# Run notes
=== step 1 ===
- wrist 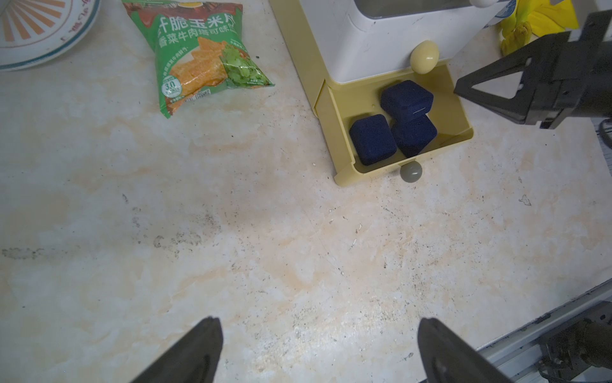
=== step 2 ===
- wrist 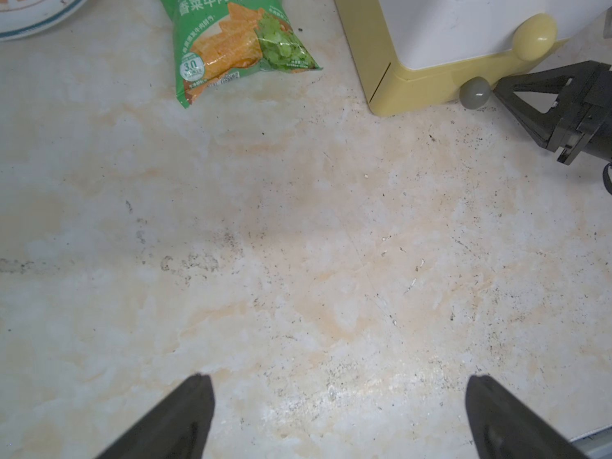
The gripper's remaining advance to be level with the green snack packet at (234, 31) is 0.202m.
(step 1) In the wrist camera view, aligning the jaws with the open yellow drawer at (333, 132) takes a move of 0.026m right and 0.041m up.
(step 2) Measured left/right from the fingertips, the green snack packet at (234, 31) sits 0.077m left.
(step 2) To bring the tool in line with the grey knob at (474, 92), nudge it right.
